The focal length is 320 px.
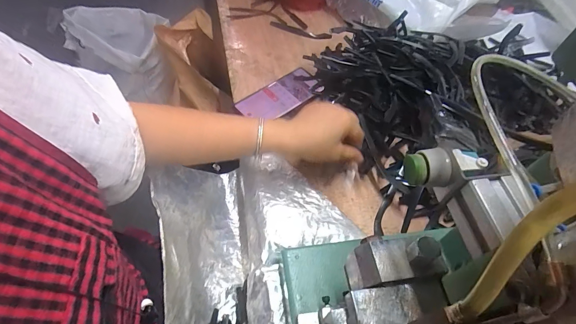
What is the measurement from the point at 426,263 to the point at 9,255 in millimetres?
285

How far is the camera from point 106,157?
0.301 metres

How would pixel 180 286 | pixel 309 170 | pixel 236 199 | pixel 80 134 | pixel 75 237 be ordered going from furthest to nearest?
1. pixel 236 199
2. pixel 309 170
3. pixel 180 286
4. pixel 80 134
5. pixel 75 237

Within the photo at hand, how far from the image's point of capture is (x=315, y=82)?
0.608 m

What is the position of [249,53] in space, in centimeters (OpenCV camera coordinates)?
(-8.2, -23.2, 68.7)

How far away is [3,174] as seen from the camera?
8.15 inches

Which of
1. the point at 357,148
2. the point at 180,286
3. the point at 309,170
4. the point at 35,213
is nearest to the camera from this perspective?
the point at 35,213

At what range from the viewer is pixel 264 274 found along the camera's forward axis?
422mm

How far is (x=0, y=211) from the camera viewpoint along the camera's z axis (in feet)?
0.665

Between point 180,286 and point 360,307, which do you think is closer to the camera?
point 360,307

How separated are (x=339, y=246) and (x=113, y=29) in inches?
47.93

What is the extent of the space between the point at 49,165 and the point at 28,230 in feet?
0.164

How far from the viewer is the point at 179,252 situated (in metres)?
0.445

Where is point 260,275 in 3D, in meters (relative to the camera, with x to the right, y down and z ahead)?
(-0.036, 0.149, 0.422)

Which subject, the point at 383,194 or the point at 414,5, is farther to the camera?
the point at 414,5

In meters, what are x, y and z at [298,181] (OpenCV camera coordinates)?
(0.016, 0.031, 0.500)

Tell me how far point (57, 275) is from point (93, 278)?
32 millimetres

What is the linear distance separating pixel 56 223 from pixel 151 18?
3.791 ft

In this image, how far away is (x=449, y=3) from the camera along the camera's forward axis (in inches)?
24.77

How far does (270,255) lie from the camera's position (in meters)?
0.433

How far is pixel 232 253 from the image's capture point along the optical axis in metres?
0.551

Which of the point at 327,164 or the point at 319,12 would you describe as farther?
the point at 319,12

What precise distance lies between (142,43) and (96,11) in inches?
6.86
